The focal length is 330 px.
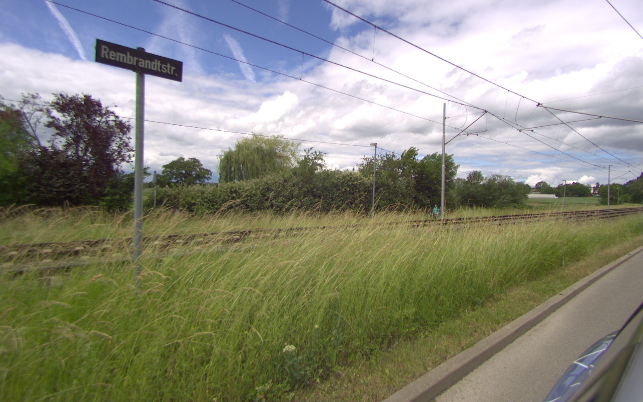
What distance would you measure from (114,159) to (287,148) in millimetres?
42333

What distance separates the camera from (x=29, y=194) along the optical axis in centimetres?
1543

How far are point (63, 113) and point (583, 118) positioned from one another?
28.1 m

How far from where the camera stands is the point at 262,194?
23353mm

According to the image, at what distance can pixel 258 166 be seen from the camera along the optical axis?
51.3 metres

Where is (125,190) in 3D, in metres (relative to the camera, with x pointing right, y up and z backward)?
(-10.23, 0.35, -17.74)

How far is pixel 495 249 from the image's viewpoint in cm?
531

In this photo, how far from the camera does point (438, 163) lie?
36544mm

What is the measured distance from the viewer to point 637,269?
285 inches

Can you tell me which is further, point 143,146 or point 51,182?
point 51,182

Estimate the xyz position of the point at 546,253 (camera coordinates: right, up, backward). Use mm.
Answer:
(4576, -1075, -6636)

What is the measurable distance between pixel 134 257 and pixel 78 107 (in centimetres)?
1247

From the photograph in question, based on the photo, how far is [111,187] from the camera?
58.2 ft

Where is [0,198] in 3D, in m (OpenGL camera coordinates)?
(-13.97, -0.04, -14.64)

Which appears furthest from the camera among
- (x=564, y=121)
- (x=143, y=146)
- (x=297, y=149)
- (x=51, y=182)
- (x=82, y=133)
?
(x=297, y=149)

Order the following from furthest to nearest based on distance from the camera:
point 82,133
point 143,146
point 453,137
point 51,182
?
point 453,137 → point 82,133 → point 51,182 → point 143,146

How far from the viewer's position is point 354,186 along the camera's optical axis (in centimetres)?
2863

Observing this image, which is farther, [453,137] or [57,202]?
[453,137]

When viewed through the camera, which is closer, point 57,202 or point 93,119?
point 57,202

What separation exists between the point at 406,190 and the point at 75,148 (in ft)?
87.8

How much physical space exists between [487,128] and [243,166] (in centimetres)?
3684

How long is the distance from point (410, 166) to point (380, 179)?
19.2 ft

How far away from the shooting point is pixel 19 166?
14881 mm
